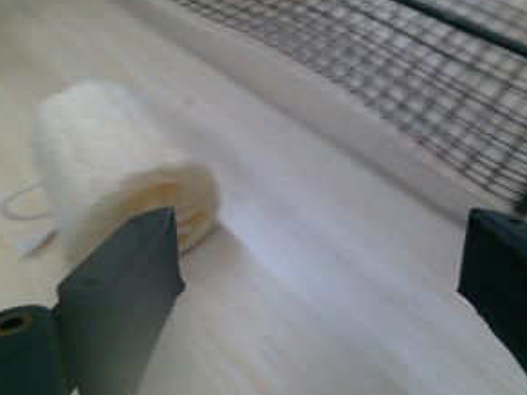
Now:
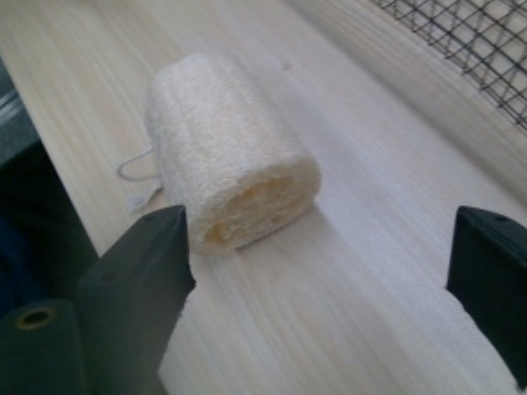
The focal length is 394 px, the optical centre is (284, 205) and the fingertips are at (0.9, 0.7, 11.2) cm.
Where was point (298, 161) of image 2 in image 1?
[187, 166]
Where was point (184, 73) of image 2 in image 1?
[70, 97]
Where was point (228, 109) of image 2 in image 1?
[113, 123]
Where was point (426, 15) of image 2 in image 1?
[313, 49]
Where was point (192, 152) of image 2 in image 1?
[73, 165]
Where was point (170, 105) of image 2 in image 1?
[52, 127]
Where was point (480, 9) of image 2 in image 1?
[360, 39]
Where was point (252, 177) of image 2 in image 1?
[136, 180]
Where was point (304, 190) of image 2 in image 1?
[201, 202]
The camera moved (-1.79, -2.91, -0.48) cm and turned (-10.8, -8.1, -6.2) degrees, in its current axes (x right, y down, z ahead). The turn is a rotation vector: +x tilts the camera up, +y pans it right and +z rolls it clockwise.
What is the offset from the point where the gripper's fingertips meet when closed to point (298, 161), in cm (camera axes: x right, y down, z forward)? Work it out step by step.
In image 1: (187, 166)
Lens distortion: small
Without the rotation = (187, 166) rotated by (10.8, 8.1, 6.2) degrees = (251, 83)
Parallax in y = 83 − 161 = -78 px
Pixels from centre = 83 − 205 = -122 px
Depth = (focal length × move down − pixels from centre × move ahead) / parallax = (394 × (-2.91) − (-122) × (-0.48)) / (-78) = (-1146.54 − 58.56) / (-78) = -1205.1 / (-78) = 15.4 cm
Right of the camera = (x − centre x) × depth / focal length = (298 − 284) × 15.4 / 394 = 0.5 cm
Down from the camera = (y − centre y) × depth / focal length = (161 − 205) × 15.4 / 394 = -1.7 cm
From the fingertips = (right, down, depth) − fingertips = (0.5, -1.7, 15.4) − (0.9, 0.7, 11.2) = (-0.4, -2.4, 4.2) cm
Would the fingertips close on that exact spot? no
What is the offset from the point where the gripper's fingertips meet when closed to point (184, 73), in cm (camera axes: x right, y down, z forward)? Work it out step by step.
In image 1: (70, 97)
Lens distortion: small
Without the rotation = (70, 97) rotated by (10.8, 8.1, 6.2) degrees = (141, 1)
Parallax in y = 1 − 73 = -72 px
Pixels from centre = 1 − 205 = -204 px
Depth = (focal length × move down − pixels from centre × move ahead) / parallax = (394 × (-2.91) − (-204) × (-0.48)) / (-72) = (-1146.54 − 97.92) / (-72) = -1244.46 / (-72) = 17.3 cm
Right of the camera = (x − centre x) × depth / focal length = (184 − 284) × 17.3 / 394 = -4.4 cm
Down from the camera = (y − centre y) × depth / focal length = (73 − 205) × 17.3 / 394 = -5.8 cm
From the fingertips = (right, down, depth) − fingertips = (-4.4, -5.8, 17.3) − (0.9, 0.7, 11.2) = (-5.3, -6.5, 6.1) cm
Would the fingertips close on that exact spot? no
